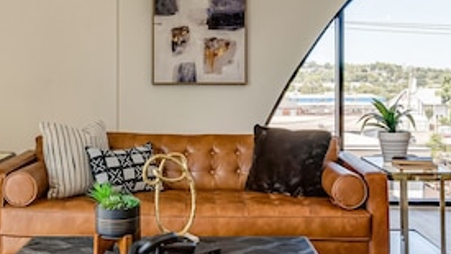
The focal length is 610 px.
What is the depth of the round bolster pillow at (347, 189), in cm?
322.7
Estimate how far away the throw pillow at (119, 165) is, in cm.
349.8
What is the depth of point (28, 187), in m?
3.207
